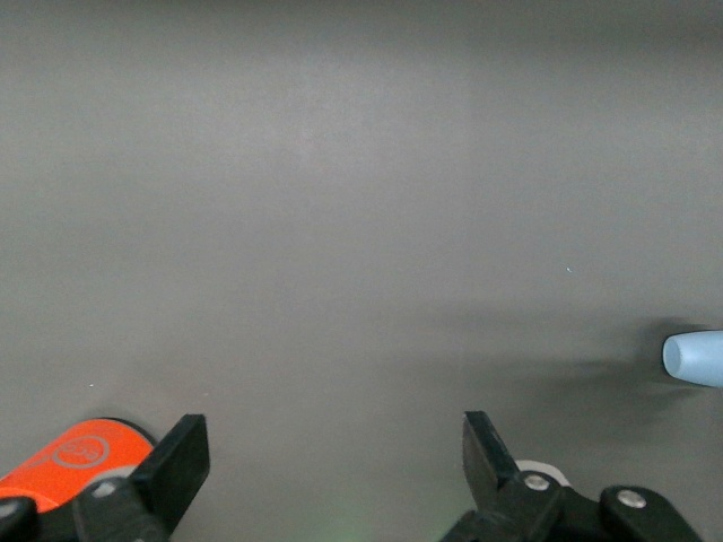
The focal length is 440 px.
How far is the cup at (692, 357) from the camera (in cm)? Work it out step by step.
Actual size ≈ 6.3 cm
Opposite edges: (692, 332), (692, 383)
Apparent size = 383 - 332 = 51 px
Distance from the camera = focal length * actual size / apparent size = 440 * 6.3 / 51 = 54.4 cm
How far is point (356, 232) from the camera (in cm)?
59.4
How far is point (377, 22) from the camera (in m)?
0.54
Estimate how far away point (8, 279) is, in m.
0.66
